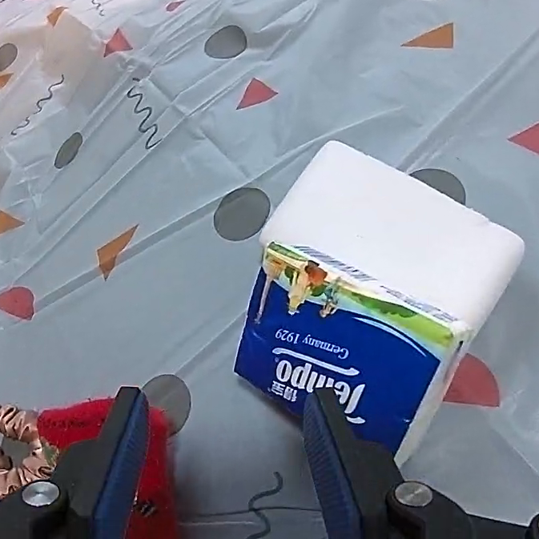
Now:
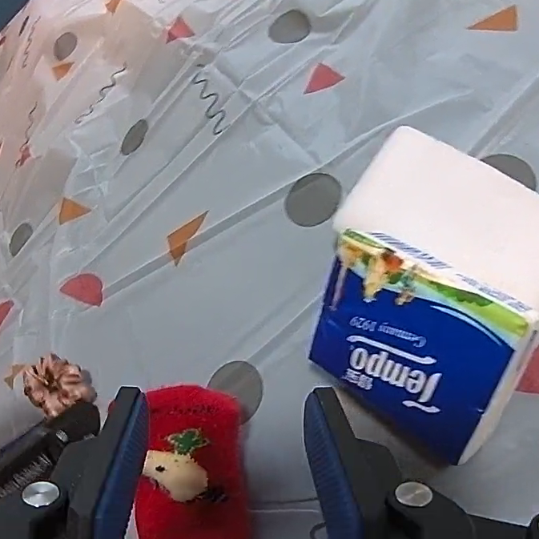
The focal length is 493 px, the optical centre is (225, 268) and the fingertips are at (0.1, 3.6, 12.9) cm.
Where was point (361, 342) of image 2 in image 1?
[286, 354]
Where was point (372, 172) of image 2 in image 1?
[300, 186]
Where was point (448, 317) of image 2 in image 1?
[372, 329]
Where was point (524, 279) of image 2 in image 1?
[452, 291]
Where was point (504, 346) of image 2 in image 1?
[430, 356]
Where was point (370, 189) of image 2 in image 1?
[296, 203]
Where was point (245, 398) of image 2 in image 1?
[173, 411]
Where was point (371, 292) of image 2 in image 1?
[294, 305]
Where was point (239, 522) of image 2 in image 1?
[170, 534]
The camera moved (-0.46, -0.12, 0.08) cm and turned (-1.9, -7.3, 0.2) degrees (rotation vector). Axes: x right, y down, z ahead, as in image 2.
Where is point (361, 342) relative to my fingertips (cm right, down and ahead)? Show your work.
Match in image 1: (286, 354)
Lens distortion: too large to triangulate
Depth by eye ≈ 15.9 cm
Right of the camera ≈ 4.5 cm
Down from the camera ≈ 2.5 cm
From the fingertips = (right, down, depth) − fingertips = (4.5, 2.5, 15.9) − (0.1, 3.6, 12.9) = (4.4, -1.1, 3.0) cm
Between the fingers? no
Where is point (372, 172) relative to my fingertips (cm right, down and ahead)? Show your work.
Match in image 1: (300, 186)
Lens distortion: small
Corrected for the turn = (300, 186) rotated by (1.9, 7.3, -0.2) degrees = (366, 166)
Disparity in x = 366 − 372 = -6 px, too small to triangulate
Depth by eye ≈ 19.5 cm
Right of the camera ≈ 6.1 cm
Down from the camera ≈ -4.0 cm
From the fingertips = (right, down, depth) − fingertips = (6.1, -4.0, 19.5) − (0.1, 3.6, 12.9) = (6.0, -7.6, 6.6) cm
Between the fingers? no
